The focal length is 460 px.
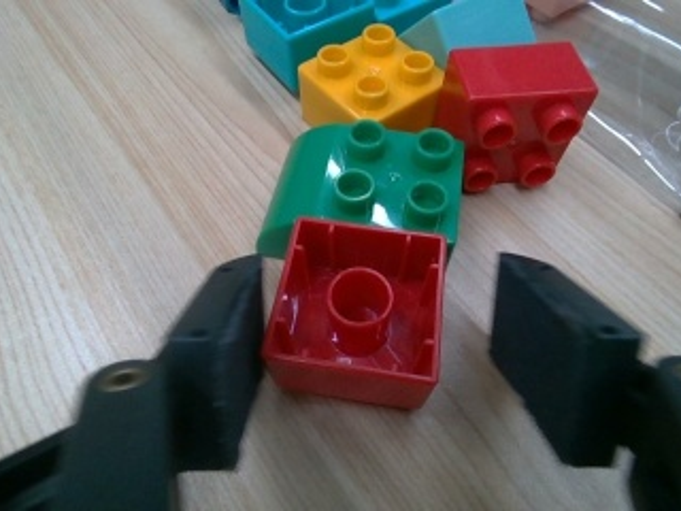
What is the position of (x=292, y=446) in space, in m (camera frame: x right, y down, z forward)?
(-0.010, 0.040, 0.097)

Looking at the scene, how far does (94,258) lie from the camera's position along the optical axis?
0.12 m

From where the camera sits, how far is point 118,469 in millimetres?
48

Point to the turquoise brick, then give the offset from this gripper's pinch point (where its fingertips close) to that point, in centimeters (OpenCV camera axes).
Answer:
(288, 33), offset (-2.4, -7.4, 2.7)

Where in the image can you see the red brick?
(358, 314)

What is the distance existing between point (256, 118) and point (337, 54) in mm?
33

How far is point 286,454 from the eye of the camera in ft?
0.31

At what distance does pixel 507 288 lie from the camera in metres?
0.08

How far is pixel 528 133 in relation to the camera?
11.6cm

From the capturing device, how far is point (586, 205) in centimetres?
12.9

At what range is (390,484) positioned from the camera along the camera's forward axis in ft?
0.30

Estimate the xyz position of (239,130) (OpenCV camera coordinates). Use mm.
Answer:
(-32, -39, 144)

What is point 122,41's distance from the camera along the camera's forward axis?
0.17 meters

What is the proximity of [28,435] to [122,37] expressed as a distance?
139mm

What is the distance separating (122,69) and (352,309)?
0.422ft

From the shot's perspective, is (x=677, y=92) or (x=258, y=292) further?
(x=677, y=92)

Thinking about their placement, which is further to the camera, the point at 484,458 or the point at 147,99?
the point at 147,99

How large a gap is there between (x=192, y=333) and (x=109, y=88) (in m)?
0.12

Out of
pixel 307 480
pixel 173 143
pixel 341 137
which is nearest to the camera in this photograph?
pixel 307 480
